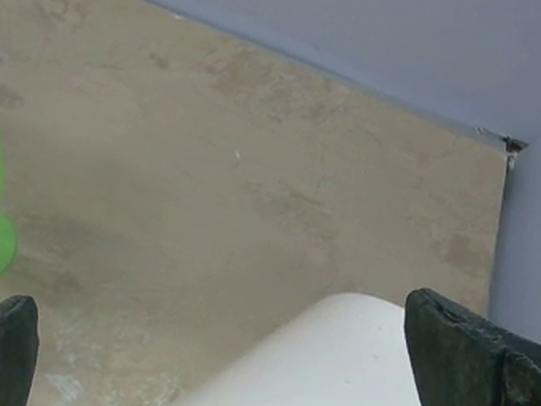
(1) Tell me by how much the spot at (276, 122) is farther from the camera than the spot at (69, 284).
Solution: Estimated 14 centimeters.
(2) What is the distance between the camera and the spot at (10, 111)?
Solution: I'd say 59 centimeters.
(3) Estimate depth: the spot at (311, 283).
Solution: Maybe 59 centimeters.
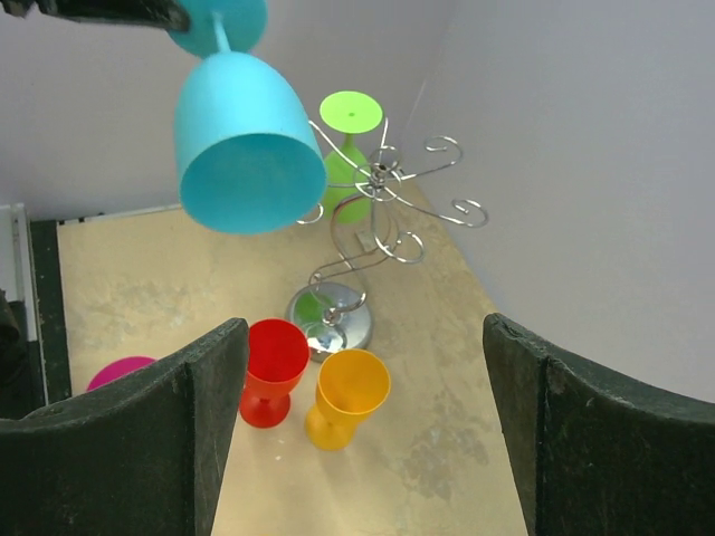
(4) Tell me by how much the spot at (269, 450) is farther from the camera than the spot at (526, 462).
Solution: Estimated 49 centimeters.
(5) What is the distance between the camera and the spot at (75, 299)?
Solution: I'd say 66 centimeters.
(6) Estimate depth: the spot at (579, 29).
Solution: Maybe 60 centimeters.
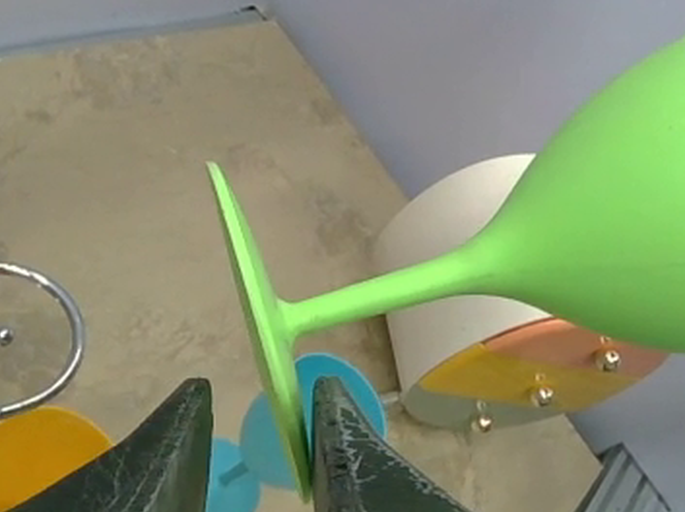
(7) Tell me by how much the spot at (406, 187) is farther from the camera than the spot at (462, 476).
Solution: Estimated 23 centimeters.
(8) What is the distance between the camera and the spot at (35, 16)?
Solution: I'd say 72 centimeters.
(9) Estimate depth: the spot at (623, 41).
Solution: Maybe 80 centimeters.
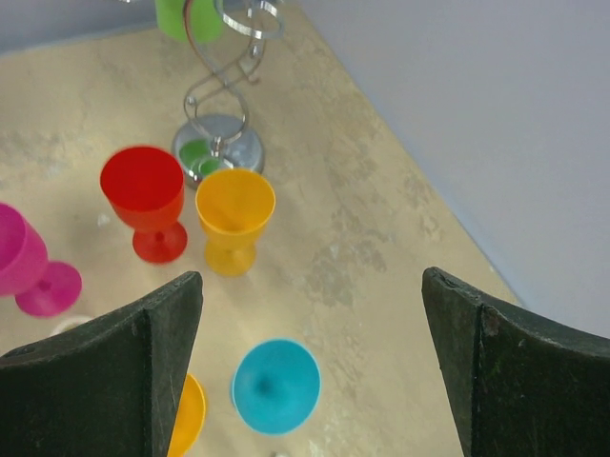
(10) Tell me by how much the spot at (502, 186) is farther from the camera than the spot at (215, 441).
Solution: Estimated 14 centimeters.
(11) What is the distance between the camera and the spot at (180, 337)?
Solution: I'd say 13 centimeters.
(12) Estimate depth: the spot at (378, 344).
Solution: Maybe 55 centimeters.
